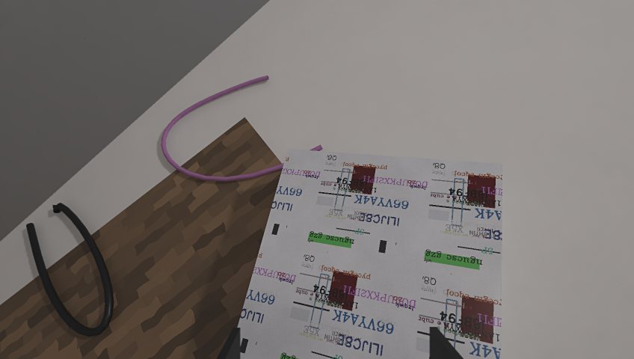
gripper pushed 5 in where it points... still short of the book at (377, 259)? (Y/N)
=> N
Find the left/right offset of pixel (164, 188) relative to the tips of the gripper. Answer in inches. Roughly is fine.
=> left 6 in
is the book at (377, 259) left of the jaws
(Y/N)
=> N
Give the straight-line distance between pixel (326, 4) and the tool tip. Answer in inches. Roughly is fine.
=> 15 in
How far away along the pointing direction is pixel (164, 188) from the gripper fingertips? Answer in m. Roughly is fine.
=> 0.19 m
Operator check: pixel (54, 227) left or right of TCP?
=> left
